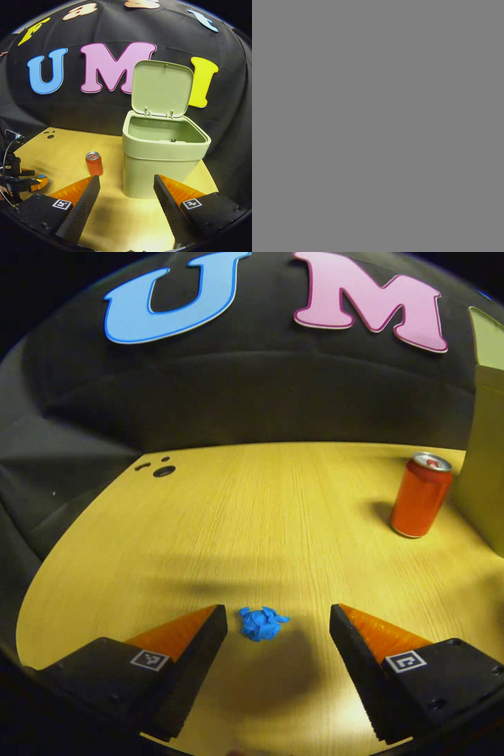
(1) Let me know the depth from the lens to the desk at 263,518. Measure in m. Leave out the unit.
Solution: 0.310
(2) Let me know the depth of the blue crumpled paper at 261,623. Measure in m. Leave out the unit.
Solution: 0.169
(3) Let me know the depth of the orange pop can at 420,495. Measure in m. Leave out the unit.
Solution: 0.205
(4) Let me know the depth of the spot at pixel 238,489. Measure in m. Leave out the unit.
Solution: 0.377
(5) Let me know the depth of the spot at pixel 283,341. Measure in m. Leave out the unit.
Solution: 0.318
